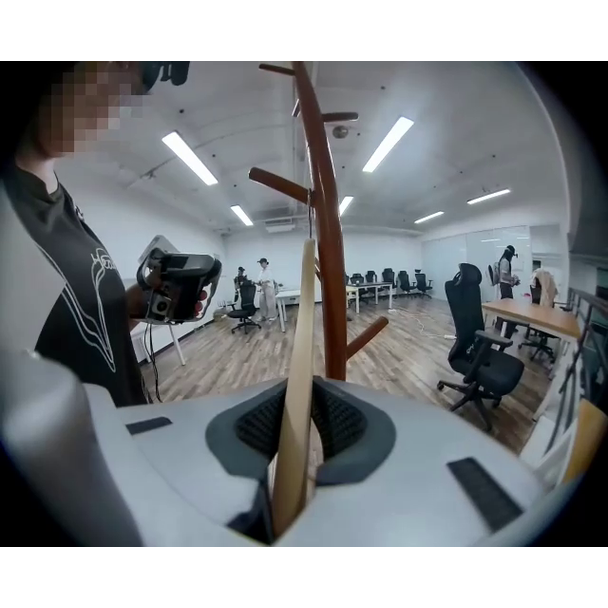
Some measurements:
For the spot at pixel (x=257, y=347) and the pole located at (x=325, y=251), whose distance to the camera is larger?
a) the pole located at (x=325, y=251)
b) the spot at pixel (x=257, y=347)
b)
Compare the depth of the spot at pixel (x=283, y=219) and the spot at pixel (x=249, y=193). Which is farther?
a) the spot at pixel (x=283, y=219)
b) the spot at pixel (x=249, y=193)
a)
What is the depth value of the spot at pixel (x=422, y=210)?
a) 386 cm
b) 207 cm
a)
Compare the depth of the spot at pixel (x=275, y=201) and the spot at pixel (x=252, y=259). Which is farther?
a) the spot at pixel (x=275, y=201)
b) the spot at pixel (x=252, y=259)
b)
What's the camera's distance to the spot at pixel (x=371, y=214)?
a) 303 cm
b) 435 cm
b)
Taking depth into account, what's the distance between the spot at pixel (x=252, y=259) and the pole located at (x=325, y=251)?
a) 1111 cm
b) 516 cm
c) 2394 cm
b)
